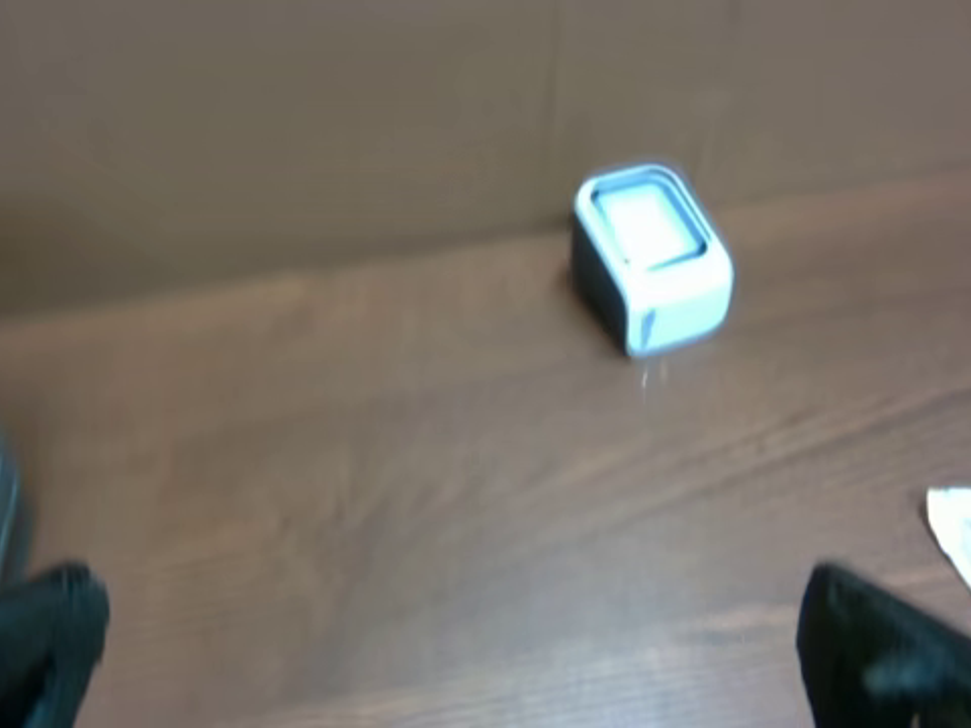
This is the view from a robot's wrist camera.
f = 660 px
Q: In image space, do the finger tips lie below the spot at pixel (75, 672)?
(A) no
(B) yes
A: (A)
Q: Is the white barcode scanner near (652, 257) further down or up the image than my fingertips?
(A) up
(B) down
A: (A)
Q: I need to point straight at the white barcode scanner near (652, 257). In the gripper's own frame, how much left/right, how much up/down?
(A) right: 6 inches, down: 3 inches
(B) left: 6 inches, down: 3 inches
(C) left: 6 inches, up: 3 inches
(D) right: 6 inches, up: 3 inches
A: (A)
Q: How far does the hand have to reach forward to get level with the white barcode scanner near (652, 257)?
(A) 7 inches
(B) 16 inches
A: (B)
